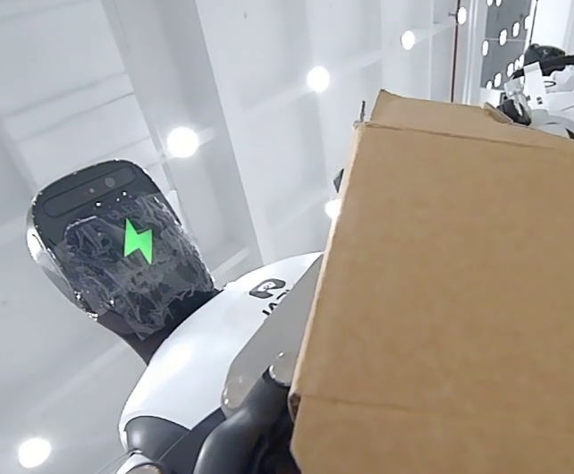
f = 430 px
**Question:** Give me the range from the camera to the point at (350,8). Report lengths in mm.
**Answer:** 5074 mm

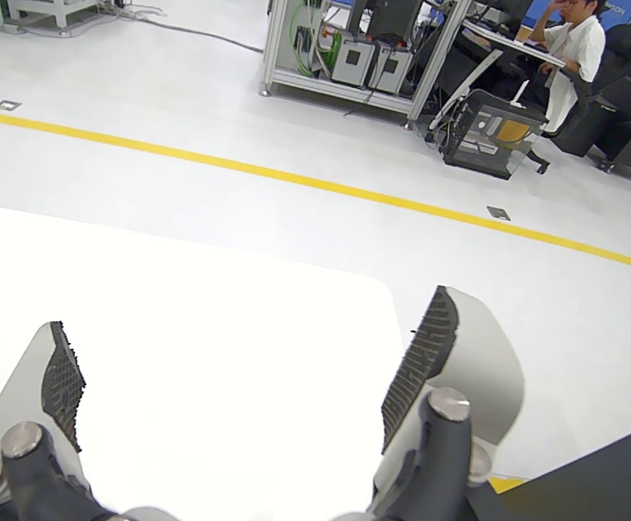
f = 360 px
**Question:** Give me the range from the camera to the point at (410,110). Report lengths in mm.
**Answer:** 2730 mm

